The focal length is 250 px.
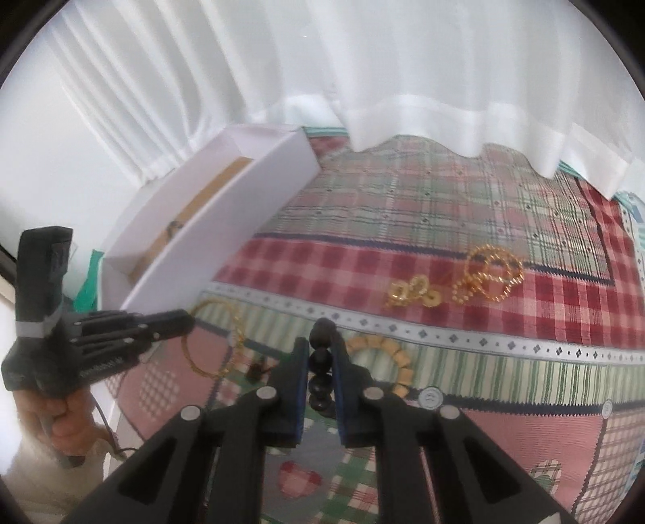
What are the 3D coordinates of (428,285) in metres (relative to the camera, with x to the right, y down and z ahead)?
(0.118, 0.008, 0.248)

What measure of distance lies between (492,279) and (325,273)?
0.660 feet

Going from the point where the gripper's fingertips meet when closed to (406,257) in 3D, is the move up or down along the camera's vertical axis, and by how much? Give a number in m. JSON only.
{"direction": "up", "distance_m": 0.061}

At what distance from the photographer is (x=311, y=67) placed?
0.363 metres

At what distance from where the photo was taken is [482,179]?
0.291 metres

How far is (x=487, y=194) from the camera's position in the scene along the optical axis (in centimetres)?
27.8

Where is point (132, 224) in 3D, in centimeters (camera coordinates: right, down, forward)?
(-44.3, -12.8, 46.1)

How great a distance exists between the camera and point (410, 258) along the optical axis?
27.7 centimetres

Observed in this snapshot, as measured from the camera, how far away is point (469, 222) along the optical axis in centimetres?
27.1

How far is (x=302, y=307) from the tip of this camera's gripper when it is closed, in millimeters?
166

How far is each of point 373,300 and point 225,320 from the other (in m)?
0.201

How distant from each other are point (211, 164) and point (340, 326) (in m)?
0.523

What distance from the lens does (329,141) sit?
466 mm

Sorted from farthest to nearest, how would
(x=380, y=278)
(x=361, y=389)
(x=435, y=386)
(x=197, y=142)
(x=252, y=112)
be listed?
(x=197, y=142) > (x=252, y=112) > (x=380, y=278) > (x=435, y=386) > (x=361, y=389)

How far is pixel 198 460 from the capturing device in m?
0.048

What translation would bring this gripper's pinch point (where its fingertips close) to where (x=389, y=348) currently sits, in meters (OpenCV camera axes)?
(0.068, 0.032, 0.097)

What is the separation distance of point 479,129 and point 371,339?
1.172 feet

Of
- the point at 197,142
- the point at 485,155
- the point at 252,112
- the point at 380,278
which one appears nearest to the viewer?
the point at 380,278

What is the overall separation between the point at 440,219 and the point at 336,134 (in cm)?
32.0

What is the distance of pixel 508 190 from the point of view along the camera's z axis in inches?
10.48

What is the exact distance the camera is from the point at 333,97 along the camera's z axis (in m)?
0.389

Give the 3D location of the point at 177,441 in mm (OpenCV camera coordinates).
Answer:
(-38, 44, 48)

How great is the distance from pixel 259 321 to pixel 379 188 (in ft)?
0.841

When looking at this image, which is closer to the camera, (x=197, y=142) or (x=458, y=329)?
(x=458, y=329)

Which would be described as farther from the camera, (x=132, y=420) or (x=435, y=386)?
(x=132, y=420)

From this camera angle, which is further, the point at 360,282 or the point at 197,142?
the point at 197,142

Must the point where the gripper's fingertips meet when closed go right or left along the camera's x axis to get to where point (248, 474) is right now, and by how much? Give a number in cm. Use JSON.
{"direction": "left", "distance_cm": 1.7}
